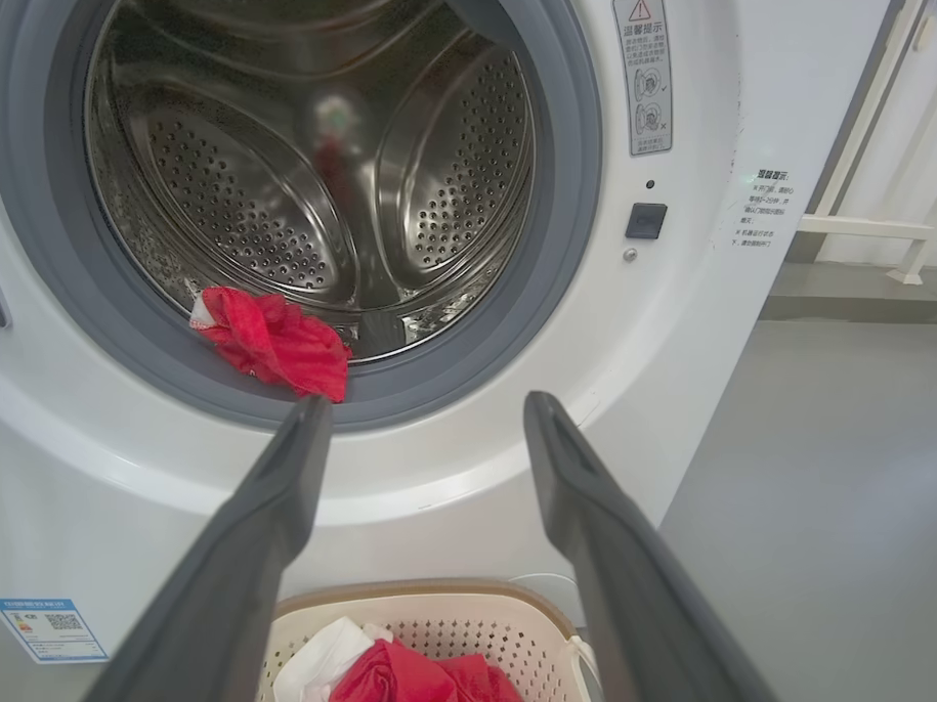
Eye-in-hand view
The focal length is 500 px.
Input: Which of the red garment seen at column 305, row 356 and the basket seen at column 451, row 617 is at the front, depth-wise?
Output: The red garment, I think.
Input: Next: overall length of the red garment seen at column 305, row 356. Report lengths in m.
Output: I'd say 0.110 m.
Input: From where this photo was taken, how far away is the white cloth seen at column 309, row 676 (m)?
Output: The white cloth seen at column 309, row 676 sits about 0.409 m away.
